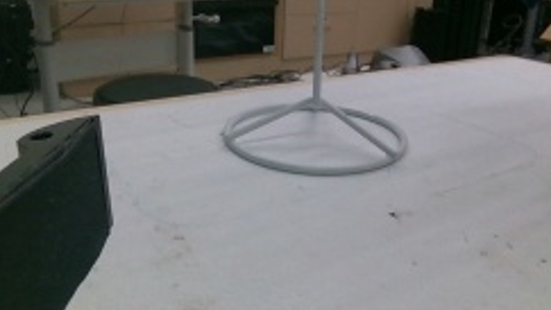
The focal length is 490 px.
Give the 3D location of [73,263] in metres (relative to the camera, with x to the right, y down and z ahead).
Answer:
(-0.031, 0.017, 0.079)

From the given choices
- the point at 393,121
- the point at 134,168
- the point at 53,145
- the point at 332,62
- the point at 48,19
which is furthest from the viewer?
the point at 332,62

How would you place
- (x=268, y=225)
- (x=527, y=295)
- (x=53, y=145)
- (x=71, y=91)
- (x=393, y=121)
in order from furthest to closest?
(x=71, y=91)
(x=393, y=121)
(x=268, y=225)
(x=527, y=295)
(x=53, y=145)

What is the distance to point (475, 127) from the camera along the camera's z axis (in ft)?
1.34

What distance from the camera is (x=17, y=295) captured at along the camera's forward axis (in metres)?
0.06

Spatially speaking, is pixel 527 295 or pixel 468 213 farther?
pixel 468 213

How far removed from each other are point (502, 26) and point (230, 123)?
139.93 inches

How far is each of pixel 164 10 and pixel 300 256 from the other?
2445 millimetres

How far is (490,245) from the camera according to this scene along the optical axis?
0.24 meters

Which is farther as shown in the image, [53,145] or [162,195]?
[162,195]

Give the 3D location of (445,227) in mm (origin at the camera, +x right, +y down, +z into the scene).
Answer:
(89, 38, 260)

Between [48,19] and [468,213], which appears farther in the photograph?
[48,19]

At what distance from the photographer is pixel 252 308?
0.20 metres

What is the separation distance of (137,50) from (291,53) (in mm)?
1296

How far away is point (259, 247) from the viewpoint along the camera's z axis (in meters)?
0.24

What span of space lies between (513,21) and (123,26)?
263.7 cm

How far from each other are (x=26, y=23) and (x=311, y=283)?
8.626 ft

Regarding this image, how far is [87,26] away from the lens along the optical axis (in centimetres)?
239.0

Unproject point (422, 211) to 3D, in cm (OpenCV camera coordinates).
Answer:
(8.2, 3.1, 27.4)

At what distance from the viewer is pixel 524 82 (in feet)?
1.81

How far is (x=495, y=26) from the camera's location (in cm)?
340.7

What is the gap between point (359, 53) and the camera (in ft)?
10.93

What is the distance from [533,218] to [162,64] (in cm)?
195.9
